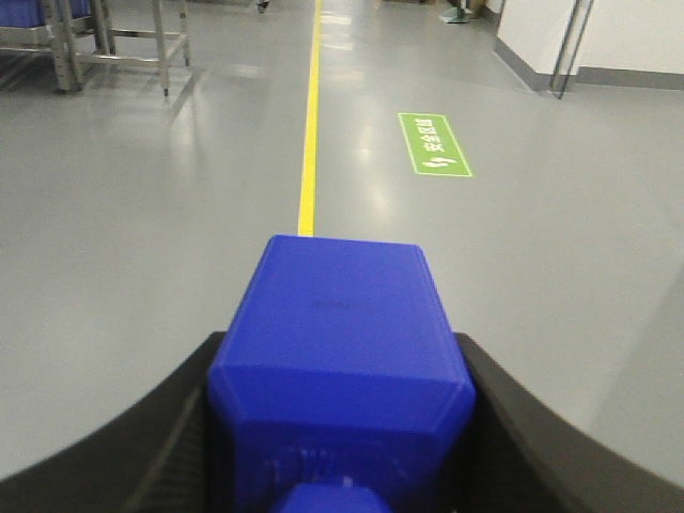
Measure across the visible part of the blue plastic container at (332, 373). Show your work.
True size ≈ 4.5 cm
Opposite edges: (209, 374), (467, 372)
Apparent size = √((467 - 209)² + (374 - 372)²) = 258 px
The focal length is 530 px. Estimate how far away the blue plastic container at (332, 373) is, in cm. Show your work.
Depth = focal length · true size / apparent size = 530 · 4.5 / 258 = 9.2 cm
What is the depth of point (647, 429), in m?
1.333
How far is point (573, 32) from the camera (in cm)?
334.8
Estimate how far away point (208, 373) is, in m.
0.093
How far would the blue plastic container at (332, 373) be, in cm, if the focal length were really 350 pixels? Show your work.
Depth = focal length · true size / apparent size = 350 · 4.5 / 258 = 6.1 cm
